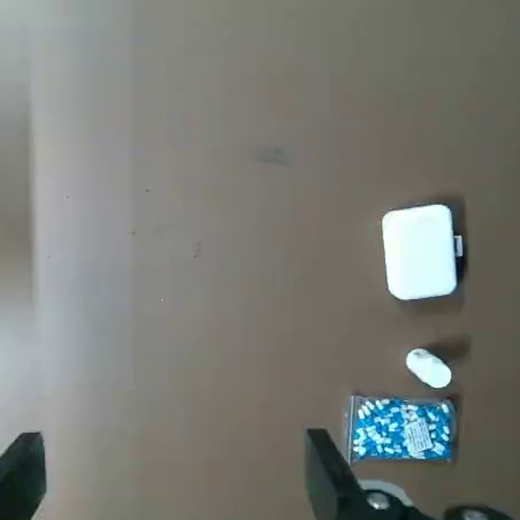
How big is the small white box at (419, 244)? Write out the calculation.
Actual span ≈ 10.6 cm
Edge pixels: (416, 207), (424, 297)
Apparent span = √((424 − 416)² + (297 − 207)²) = 90 px
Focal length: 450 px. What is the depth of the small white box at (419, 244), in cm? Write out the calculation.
Distance = focal length × actual span ÷ apparent span = 450 × 10.6 ÷ 90 = 53.0 cm
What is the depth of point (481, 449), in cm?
58.5
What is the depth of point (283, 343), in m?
0.578
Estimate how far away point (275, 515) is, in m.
0.611
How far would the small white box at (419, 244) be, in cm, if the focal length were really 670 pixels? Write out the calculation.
Distance = focal length × actual span ÷ apparent span = 670 × 10.6 ÷ 90 = 78.9 cm
